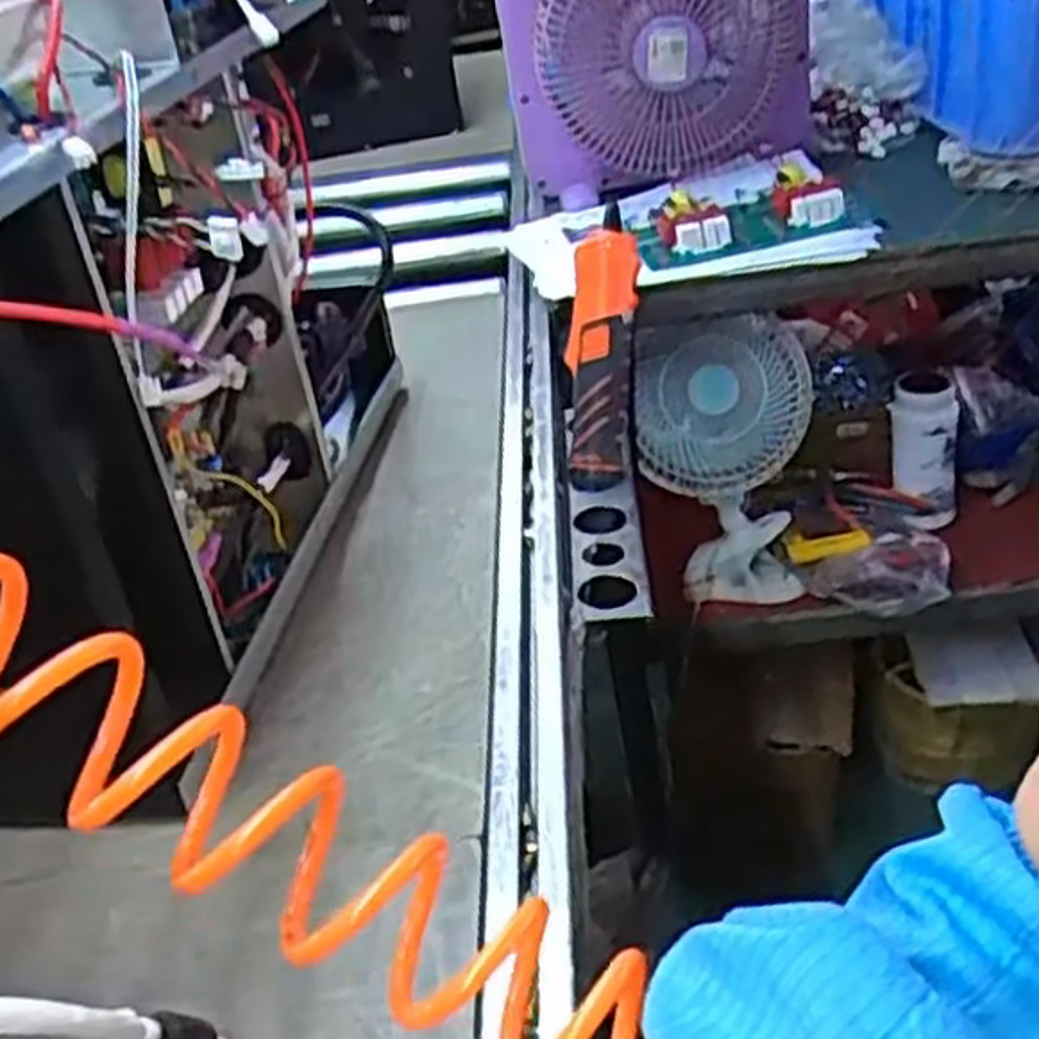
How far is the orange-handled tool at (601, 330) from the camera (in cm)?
89.2
